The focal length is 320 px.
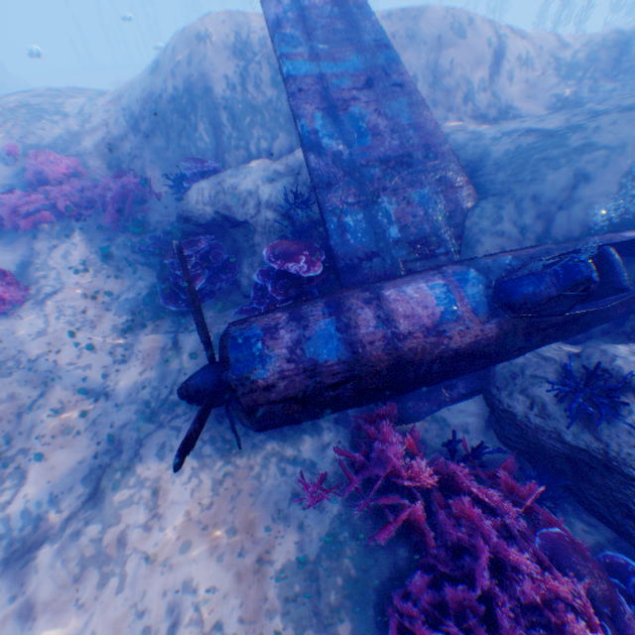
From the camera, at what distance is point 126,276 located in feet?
21.5

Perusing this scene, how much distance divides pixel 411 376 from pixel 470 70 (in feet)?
25.3

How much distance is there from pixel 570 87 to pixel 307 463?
968cm

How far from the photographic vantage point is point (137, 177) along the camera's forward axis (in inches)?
299

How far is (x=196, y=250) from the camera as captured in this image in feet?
17.7

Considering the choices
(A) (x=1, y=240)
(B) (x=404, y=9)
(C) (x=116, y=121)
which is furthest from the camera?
(C) (x=116, y=121)

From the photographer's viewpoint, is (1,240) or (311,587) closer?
(311,587)

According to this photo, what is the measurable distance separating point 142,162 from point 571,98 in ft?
33.2

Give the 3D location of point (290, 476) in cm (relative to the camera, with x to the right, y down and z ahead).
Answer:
(-33, 192, 382)

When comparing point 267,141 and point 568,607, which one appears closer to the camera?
point 568,607

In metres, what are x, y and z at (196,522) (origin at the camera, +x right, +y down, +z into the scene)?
(-1.31, 2.23, 3.46)

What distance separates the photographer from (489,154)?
217 inches

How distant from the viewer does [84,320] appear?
575cm

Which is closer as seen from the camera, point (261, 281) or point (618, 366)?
point (618, 366)

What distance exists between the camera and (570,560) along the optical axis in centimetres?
288

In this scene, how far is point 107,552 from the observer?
3264mm

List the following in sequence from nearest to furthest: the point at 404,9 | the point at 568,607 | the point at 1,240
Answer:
the point at 568,607, the point at 1,240, the point at 404,9

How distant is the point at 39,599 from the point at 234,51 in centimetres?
1014

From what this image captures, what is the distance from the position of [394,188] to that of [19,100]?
458 inches

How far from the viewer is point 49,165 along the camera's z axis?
730 cm

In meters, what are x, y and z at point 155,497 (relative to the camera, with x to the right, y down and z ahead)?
(-1.86, 2.06, 3.64)

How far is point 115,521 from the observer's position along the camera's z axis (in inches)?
136

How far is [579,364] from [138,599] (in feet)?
17.2
